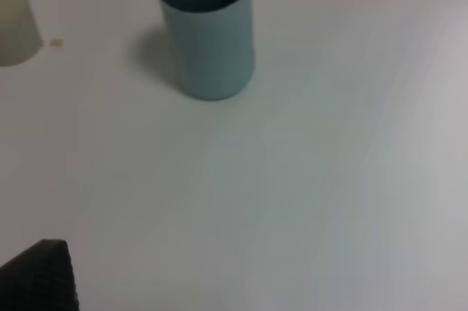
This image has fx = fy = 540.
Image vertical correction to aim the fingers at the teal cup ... up
